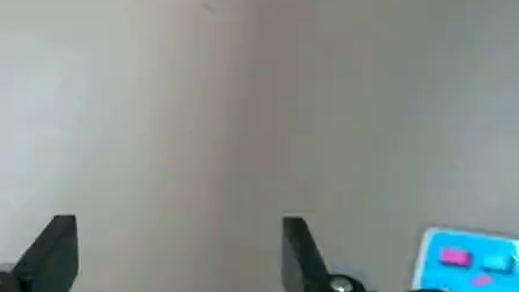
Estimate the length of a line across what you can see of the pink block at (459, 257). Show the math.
Physical size ≈ 2.4 cm
Opposite edges: (441, 255), (471, 259)
Size in pixels = √((471 - 441)² + (259 - 255)²) = 30 px
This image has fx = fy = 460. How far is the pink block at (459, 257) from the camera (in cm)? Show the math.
Depth = focal length · physical size / size in pixels = 460 · 2.4 / 30 = 36.8 cm
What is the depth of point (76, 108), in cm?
34.3
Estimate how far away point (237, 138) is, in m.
0.343
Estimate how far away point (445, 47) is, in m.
0.331
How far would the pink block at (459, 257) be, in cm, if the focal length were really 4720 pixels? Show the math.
Depth = focal length · physical size / size in pixels = 4720 · 2.4 / 30 = 377.6 cm
